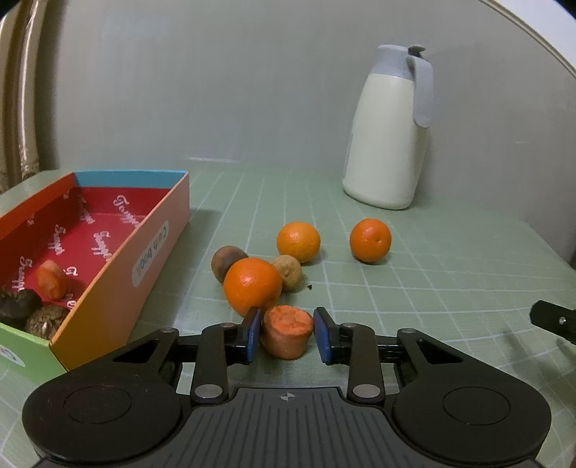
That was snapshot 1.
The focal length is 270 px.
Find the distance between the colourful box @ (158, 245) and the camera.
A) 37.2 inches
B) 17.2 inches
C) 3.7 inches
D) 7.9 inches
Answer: D
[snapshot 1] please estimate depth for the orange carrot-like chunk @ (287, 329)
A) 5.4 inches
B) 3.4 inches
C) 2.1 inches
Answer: A
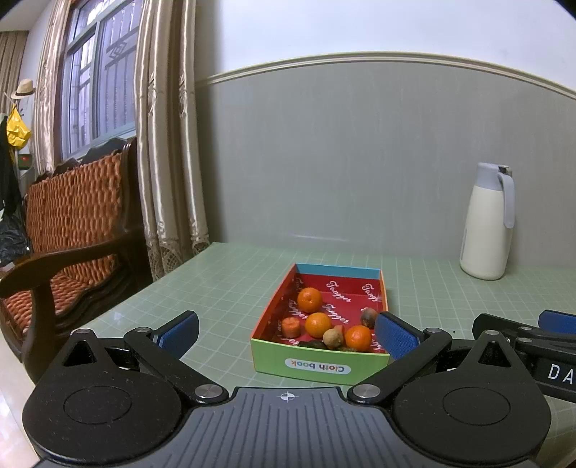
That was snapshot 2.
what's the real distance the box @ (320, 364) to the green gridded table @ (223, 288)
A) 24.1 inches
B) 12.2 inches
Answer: B
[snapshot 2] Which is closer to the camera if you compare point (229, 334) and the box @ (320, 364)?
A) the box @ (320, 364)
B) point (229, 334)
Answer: A
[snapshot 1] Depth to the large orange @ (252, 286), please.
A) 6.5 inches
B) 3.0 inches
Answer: A
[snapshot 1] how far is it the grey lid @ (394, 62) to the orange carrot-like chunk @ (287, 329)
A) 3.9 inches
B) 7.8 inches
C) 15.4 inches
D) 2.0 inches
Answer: C
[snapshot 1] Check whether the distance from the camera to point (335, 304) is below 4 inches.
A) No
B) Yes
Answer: A
